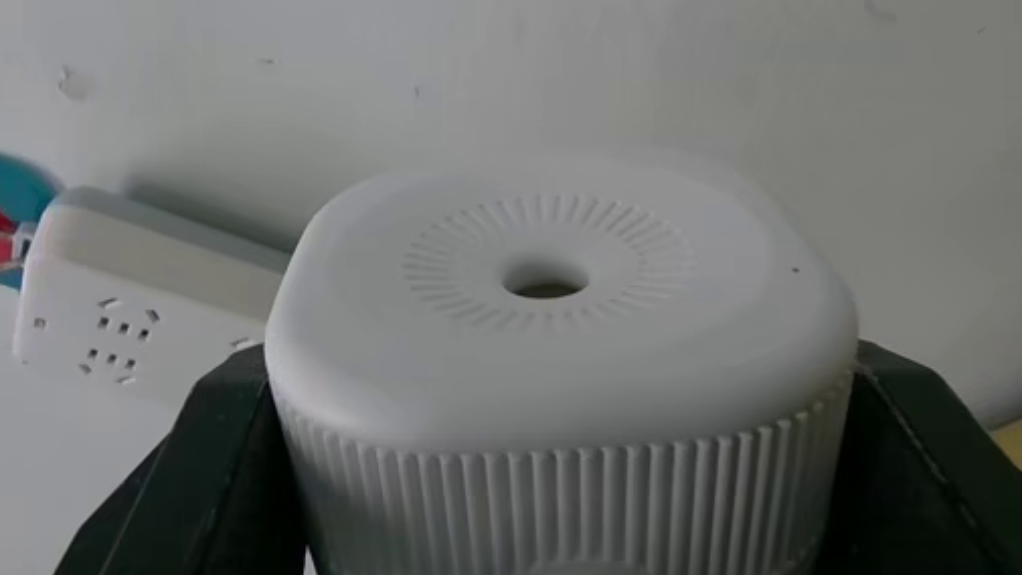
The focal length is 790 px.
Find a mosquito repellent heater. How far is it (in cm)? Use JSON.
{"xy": [555, 434], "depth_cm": 6.3}
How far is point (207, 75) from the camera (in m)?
0.23
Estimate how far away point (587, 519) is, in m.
0.07
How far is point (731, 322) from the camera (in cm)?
7.0
